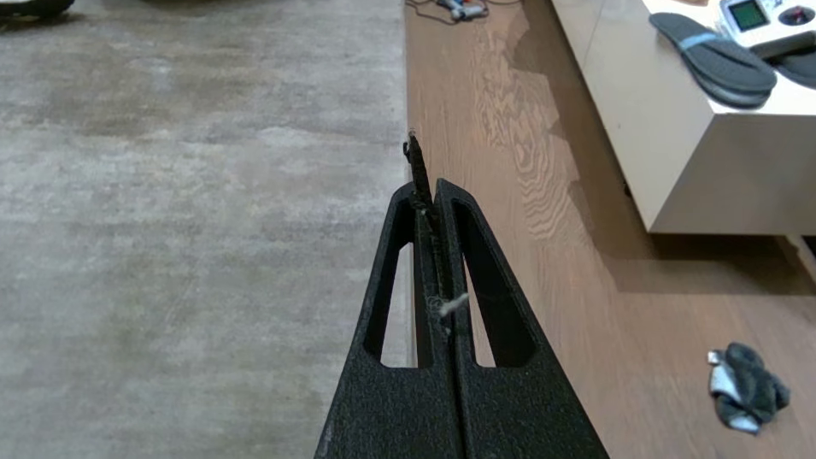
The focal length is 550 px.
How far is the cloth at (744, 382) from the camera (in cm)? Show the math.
Actual span ≈ 11.3 cm
Opposite edges: (714, 409), (764, 366)
Span in the image = √((764 - 714)² + (409 - 366)²) = 66 px
Depth = focal length × actual span / span in the image = 550 × 11.3 / 66 = 94.2 cm
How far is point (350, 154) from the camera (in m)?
1.38
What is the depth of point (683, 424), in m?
0.95
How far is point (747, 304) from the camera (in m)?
1.12
